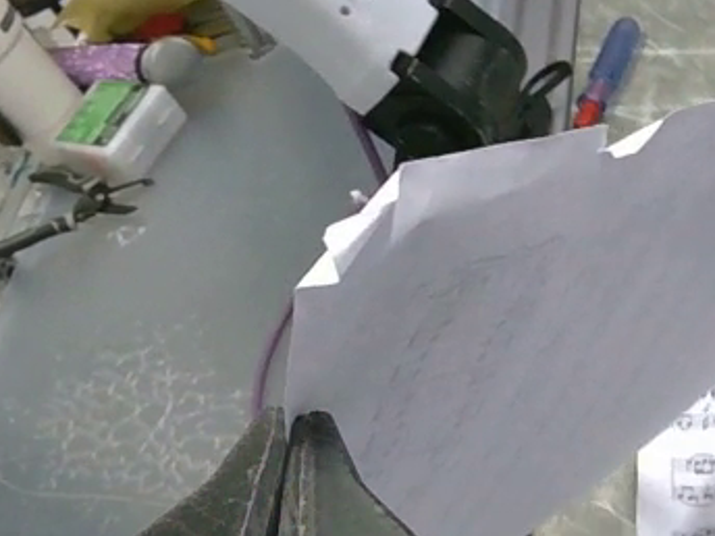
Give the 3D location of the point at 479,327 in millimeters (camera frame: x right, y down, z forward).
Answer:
(22, 11, 166)

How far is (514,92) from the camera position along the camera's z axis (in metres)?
0.514

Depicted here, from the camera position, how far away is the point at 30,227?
2.748 ft

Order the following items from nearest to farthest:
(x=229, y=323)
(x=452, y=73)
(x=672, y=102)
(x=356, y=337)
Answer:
(x=356, y=337), (x=452, y=73), (x=672, y=102), (x=229, y=323)

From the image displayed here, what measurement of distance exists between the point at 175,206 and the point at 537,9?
334 millimetres

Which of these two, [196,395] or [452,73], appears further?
[196,395]

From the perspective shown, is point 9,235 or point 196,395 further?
point 9,235

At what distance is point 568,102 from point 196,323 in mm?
309

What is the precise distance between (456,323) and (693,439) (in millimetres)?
337

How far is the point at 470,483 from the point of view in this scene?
187 mm

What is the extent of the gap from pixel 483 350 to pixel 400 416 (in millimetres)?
21

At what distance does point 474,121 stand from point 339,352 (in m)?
0.359

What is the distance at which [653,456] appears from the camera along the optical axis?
0.455m

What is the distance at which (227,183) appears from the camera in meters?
0.755

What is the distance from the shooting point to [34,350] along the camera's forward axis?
73.6cm

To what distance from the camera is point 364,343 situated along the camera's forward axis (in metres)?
0.147

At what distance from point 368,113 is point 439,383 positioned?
0.356m

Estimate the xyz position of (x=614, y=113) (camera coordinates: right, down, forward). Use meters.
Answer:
(0.172, -0.103, 0.615)

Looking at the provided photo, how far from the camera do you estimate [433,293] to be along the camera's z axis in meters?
0.154

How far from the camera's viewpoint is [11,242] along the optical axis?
0.807 m

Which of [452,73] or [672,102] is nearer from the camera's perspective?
[452,73]

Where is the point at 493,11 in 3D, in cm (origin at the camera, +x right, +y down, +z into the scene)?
(11.0, -20.6, 74.3)

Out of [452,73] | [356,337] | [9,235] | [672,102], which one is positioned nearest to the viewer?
[356,337]
